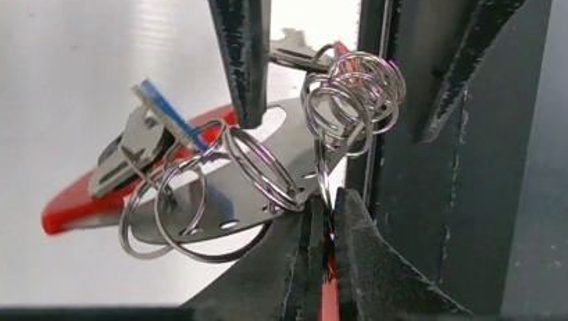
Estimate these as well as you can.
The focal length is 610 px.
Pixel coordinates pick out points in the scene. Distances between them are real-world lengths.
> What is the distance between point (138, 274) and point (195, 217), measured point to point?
269 millimeters
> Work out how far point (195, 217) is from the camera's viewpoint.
134 millimeters
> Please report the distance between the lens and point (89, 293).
380 millimeters
